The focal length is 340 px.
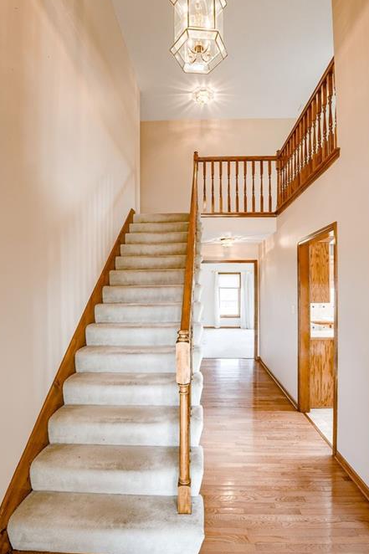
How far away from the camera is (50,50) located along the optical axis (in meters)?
2.57

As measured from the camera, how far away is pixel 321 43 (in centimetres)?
484

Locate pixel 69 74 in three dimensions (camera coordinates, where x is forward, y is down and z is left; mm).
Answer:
(2920, -1698, 959)

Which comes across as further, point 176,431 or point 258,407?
point 258,407

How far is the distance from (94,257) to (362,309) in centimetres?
253

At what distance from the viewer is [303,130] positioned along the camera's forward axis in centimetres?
402

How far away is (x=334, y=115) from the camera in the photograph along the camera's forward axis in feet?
10.7

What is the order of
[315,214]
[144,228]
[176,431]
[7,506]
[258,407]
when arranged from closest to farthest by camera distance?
[7,506], [176,431], [315,214], [258,407], [144,228]

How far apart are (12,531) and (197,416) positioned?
1247 mm

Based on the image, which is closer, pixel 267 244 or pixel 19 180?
pixel 19 180

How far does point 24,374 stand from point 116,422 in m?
0.70

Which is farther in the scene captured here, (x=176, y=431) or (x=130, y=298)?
(x=130, y=298)

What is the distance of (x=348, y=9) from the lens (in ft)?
8.95

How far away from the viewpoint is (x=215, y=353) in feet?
26.3

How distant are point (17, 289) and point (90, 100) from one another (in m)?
2.28

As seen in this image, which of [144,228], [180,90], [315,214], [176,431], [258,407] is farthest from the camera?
[180,90]

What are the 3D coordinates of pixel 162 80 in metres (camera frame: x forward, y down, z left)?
(5.69, -3.23, 0.35)

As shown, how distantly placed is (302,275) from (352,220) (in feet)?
4.95

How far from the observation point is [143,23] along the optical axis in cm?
453

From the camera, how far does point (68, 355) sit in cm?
278

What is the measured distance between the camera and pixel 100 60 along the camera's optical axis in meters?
3.80

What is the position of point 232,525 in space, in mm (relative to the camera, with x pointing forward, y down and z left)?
(2051, 1558, -299)

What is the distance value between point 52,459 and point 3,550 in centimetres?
48
